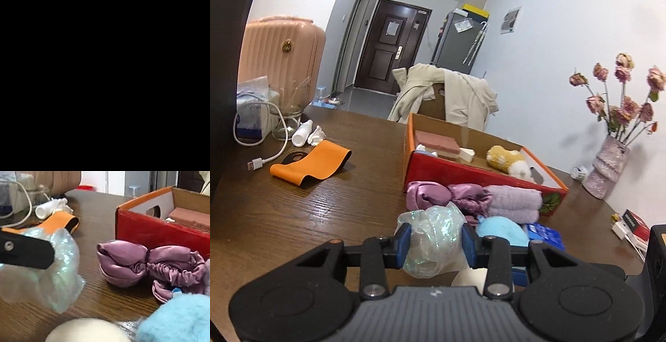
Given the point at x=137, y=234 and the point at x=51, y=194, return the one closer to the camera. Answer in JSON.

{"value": "point at x=137, y=234"}

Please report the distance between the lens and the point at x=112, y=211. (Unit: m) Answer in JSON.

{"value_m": 0.527}

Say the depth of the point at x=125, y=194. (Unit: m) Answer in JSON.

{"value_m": 2.881}

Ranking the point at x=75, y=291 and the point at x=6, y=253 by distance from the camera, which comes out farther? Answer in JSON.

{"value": "point at x=75, y=291"}

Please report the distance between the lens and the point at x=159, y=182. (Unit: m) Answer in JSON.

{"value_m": 3.952}

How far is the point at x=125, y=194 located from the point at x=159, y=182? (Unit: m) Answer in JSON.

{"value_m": 1.379}

